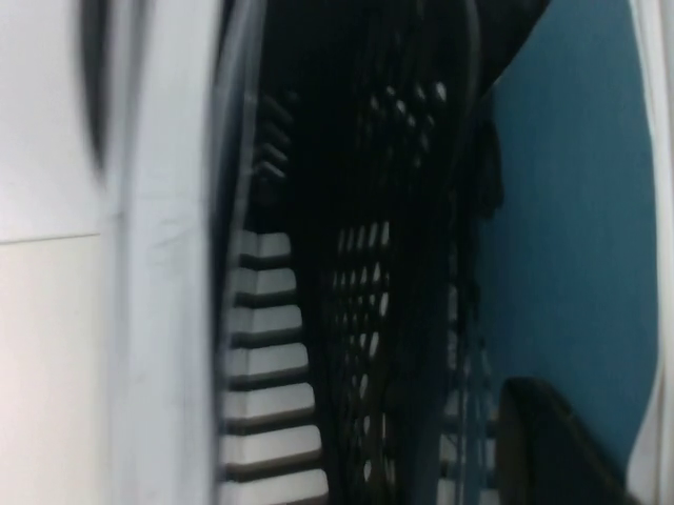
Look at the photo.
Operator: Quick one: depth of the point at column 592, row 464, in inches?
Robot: It's roughly 3.2 in from the lens.
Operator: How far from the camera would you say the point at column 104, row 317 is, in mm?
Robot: The point at column 104, row 317 sits about 389 mm away.
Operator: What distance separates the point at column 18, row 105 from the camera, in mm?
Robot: Somewhere near 408 mm.
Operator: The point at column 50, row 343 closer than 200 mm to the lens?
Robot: Nope.
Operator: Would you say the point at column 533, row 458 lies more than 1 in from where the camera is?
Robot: Yep.
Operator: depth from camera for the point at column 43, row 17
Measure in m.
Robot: 0.439 m or so.
